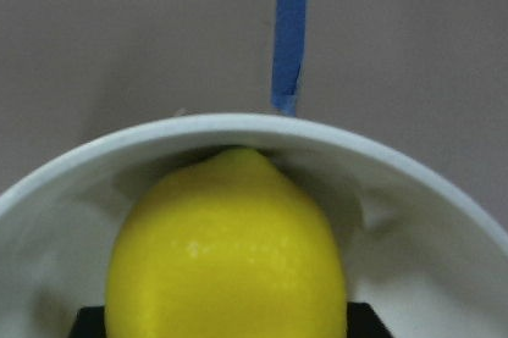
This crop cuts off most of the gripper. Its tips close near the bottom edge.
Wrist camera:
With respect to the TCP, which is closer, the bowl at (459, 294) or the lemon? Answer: lemon
